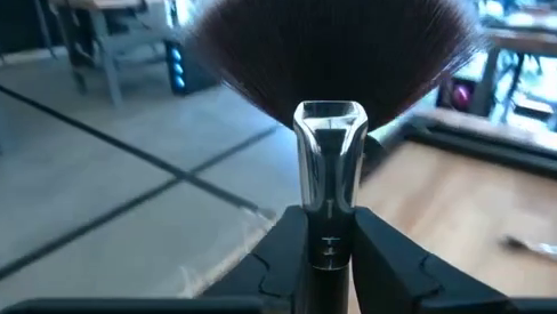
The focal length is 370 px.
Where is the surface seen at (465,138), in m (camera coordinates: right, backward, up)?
(0.312, -0.601, 0.030)

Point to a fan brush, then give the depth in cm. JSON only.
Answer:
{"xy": [331, 55], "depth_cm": 9.7}

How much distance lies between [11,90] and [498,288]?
14.095 feet

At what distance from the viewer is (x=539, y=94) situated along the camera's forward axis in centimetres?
247.4

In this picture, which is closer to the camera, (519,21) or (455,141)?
(455,141)

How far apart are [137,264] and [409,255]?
1.621m

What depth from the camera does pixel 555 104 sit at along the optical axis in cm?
230.8

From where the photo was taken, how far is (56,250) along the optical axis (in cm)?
161.5

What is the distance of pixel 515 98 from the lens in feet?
7.915

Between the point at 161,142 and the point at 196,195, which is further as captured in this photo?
the point at 161,142

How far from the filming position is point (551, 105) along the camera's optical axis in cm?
229.4

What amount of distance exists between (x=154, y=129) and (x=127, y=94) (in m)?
0.920

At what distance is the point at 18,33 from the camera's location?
4094 mm

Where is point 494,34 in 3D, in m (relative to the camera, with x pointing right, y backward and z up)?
(0.942, -1.557, 0.532)

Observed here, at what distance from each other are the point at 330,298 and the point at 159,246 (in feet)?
5.388

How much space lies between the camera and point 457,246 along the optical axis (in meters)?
0.395

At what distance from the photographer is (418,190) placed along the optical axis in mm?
496

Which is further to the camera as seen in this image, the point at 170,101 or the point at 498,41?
the point at 170,101
